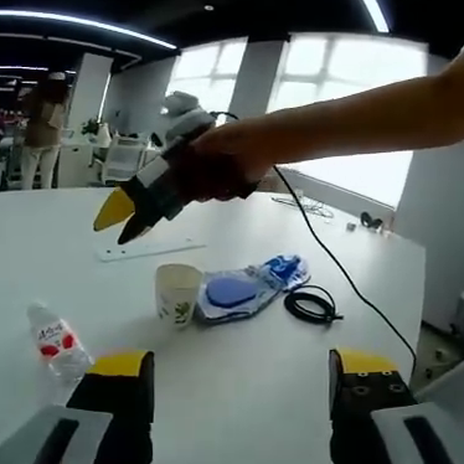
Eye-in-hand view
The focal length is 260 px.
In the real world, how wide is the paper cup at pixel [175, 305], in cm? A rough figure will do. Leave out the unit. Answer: 6
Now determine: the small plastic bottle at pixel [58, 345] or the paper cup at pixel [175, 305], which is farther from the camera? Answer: paper cup
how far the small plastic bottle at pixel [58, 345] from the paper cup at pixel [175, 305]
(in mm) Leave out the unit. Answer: 170
